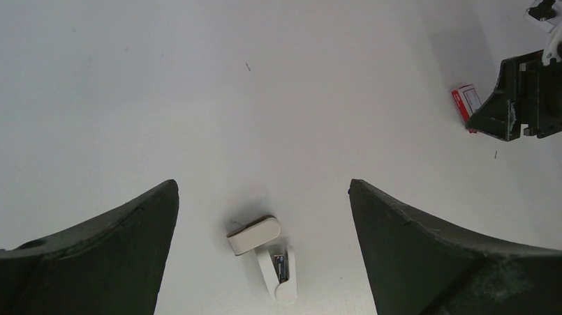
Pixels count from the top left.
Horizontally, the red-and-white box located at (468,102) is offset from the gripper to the right.
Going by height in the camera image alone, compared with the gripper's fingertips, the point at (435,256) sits lower.
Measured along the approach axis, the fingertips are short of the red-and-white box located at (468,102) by 27 centimeters.
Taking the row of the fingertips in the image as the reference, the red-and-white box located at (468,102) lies above it.
